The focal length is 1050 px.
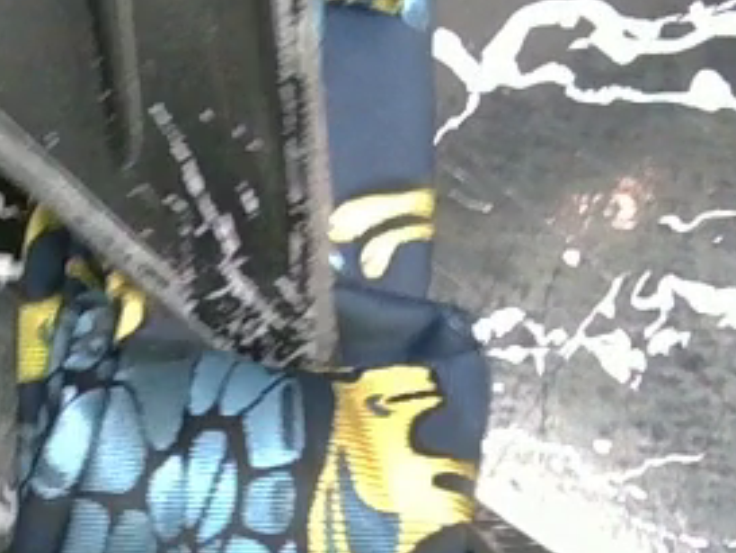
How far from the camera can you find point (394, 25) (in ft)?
0.500

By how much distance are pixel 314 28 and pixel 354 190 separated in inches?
1.13

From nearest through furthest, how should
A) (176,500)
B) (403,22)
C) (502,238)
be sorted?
(176,500) → (403,22) → (502,238)

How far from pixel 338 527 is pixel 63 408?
0.034 metres

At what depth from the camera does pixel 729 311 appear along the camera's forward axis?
0.615 feet

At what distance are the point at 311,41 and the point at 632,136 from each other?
0.091 meters

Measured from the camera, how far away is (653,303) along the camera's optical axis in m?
0.184

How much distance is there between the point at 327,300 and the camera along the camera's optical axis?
12.8cm

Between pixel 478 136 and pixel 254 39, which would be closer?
pixel 254 39

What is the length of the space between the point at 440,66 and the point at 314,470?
93mm

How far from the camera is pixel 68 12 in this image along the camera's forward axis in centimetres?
11.8

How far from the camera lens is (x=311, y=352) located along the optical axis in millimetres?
128

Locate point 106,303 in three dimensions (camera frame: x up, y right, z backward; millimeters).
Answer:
(-3, -33, -131)

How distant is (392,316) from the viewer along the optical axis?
0.131 meters

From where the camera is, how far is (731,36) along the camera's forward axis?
0.676 feet

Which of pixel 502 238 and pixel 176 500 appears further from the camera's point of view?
pixel 502 238

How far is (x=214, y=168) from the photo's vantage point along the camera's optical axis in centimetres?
12.4

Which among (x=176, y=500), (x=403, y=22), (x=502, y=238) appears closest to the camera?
(x=176, y=500)

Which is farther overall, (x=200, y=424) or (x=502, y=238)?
(x=502, y=238)

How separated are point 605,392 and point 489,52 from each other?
0.203 feet

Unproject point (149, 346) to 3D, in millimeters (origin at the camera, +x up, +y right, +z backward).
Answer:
(-9, -27, -126)

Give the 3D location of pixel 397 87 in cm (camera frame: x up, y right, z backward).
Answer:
(2.6, 0.4, -15.0)

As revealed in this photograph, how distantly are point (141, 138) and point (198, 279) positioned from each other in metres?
0.018
